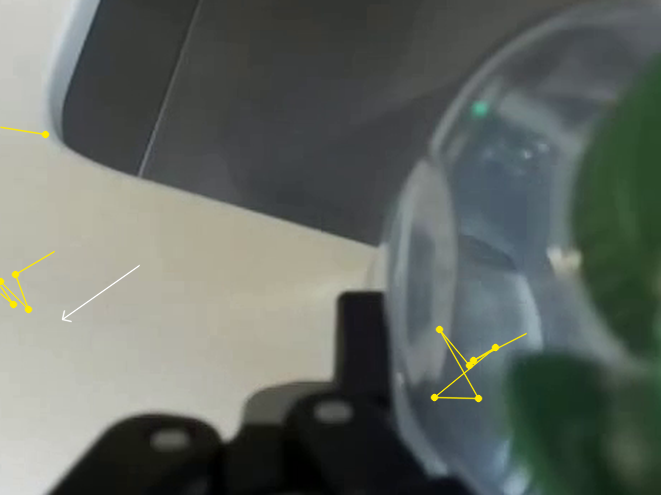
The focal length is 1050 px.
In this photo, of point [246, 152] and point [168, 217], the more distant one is point [246, 152].
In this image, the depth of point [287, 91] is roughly 48.5 centimetres.
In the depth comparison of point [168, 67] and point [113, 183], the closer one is point [113, 183].
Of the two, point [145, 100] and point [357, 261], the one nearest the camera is point [357, 261].
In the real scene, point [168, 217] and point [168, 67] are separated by 20.2 centimetres, point to point.
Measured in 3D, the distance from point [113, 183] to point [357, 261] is 7.3 centimetres.
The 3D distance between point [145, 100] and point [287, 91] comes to 6.5 centimetres.
